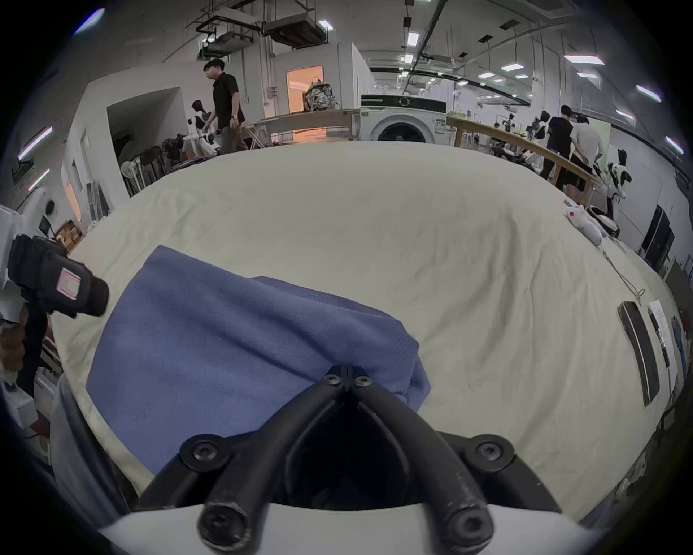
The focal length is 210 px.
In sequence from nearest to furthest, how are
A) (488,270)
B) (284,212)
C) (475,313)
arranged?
(475,313), (488,270), (284,212)

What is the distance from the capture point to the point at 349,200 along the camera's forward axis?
287mm

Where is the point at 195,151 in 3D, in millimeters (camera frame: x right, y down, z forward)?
(-3493, -2901, 3300)

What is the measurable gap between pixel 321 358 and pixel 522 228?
33.1cm

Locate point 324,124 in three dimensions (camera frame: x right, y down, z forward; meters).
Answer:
(-0.168, -1.176, 1.291)

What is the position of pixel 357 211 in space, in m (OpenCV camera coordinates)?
(0.015, -0.088, 0.264)

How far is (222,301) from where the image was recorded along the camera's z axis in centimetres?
17.2

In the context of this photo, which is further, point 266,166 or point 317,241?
point 266,166

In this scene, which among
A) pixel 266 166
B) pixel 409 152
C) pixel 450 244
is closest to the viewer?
pixel 450 244

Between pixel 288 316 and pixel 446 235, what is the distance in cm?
19.3

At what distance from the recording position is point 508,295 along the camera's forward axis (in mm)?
151

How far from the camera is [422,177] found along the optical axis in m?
0.368

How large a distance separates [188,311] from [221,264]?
0.213 ft

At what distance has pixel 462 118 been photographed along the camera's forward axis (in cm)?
96.5

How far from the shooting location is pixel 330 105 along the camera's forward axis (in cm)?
122.5

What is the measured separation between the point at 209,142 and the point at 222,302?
415.9cm

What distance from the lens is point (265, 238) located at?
0.231m

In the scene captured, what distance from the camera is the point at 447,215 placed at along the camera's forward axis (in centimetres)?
25.2

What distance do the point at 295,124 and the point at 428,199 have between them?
1.554m

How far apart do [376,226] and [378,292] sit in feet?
0.332

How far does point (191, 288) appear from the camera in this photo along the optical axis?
17.0 cm

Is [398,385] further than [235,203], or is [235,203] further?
[235,203]
